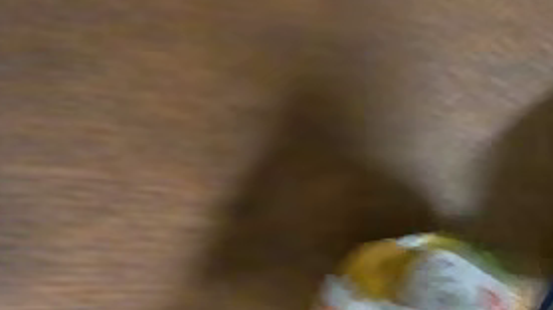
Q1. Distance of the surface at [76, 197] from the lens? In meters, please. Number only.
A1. 0.119

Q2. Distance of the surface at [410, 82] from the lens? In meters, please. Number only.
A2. 0.122

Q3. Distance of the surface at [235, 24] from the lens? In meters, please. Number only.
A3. 0.116

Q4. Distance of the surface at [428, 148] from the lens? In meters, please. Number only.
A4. 0.125

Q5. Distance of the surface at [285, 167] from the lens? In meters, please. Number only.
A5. 0.122

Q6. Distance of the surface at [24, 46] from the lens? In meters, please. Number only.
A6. 0.113

